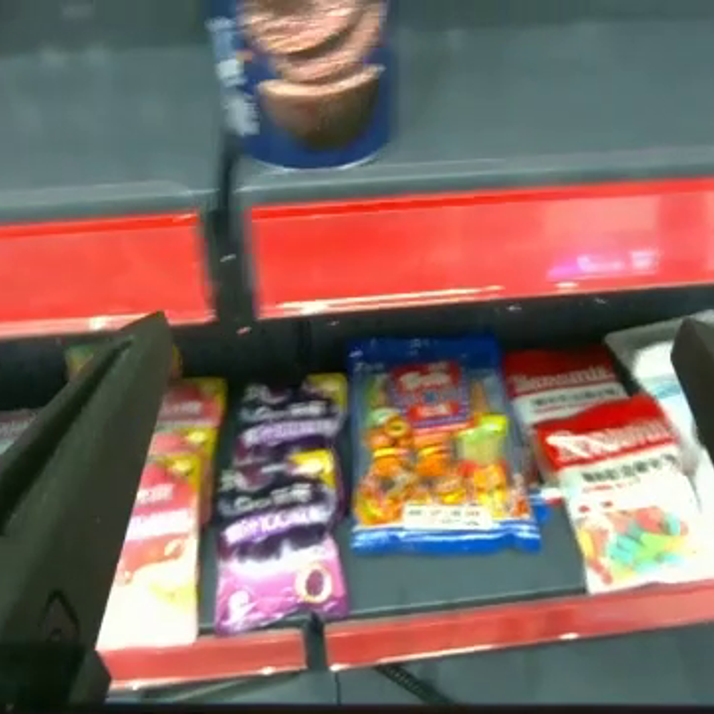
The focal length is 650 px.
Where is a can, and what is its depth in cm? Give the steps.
Pixel: (306, 62)
Opposite edges: (221, 84), (391, 84)
Span in the image = 391 - 221 = 170 px
Real span ~ 5.8 cm
Distance = focal length * real span / span in the image = 650 * 5.8 / 170 = 22.2 cm
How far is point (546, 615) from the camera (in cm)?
53.9
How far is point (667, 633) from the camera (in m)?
0.892
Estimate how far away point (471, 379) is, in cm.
64.3
